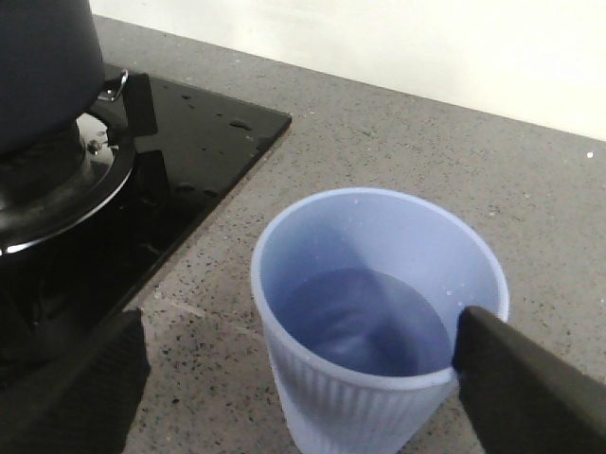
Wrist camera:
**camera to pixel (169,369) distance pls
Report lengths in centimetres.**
Close to 23.5 cm.

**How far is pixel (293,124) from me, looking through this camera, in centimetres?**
About 40.9 cm from the camera.

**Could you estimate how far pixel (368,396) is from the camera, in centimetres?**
That's 13.1 cm.

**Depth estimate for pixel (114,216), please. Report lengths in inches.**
Maybe 12.1 in.

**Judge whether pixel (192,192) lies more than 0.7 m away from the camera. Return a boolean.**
False

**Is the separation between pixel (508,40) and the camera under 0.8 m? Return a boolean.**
True

